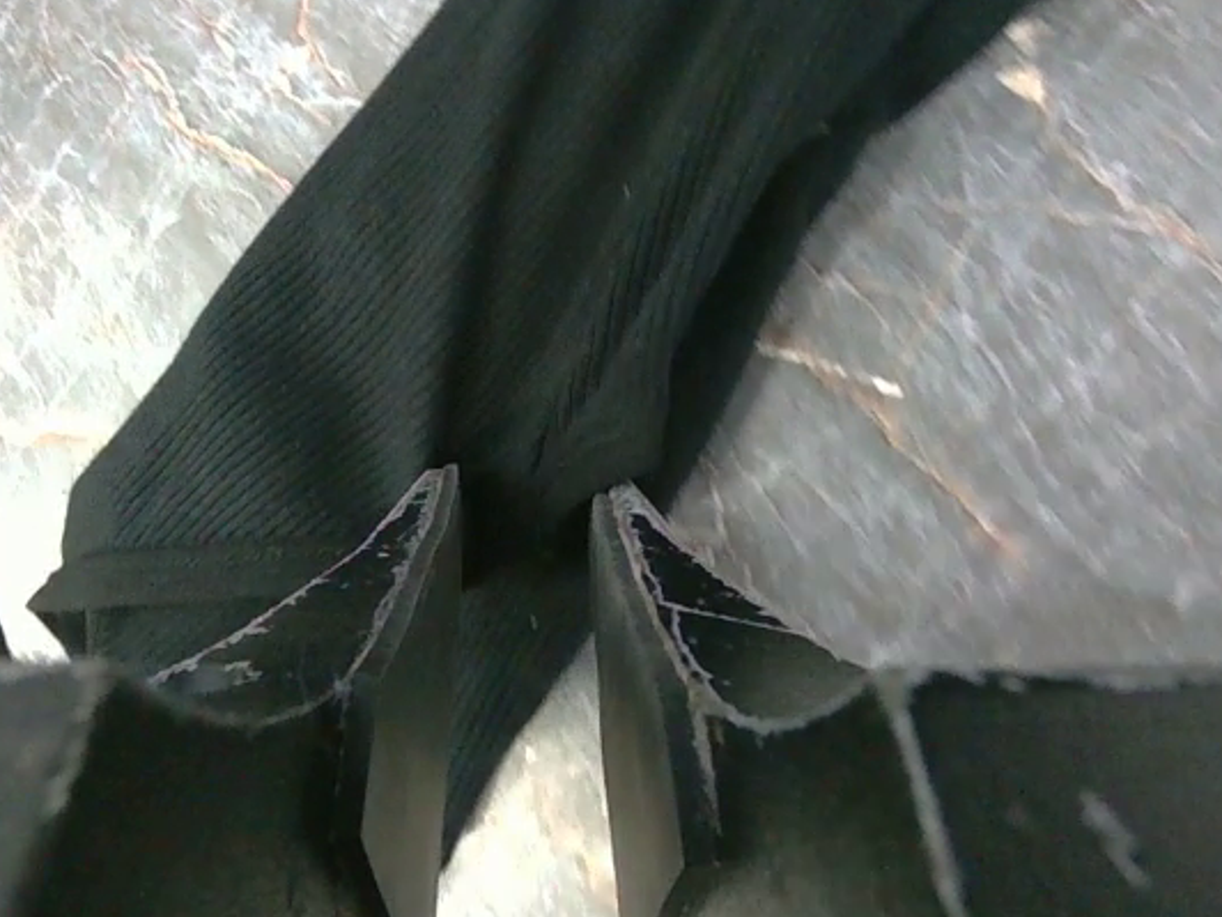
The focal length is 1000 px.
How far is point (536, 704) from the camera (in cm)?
16.4
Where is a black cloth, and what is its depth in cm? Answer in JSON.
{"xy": [488, 306], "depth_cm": 16.1}
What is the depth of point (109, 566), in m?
0.175
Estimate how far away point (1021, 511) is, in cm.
14.6
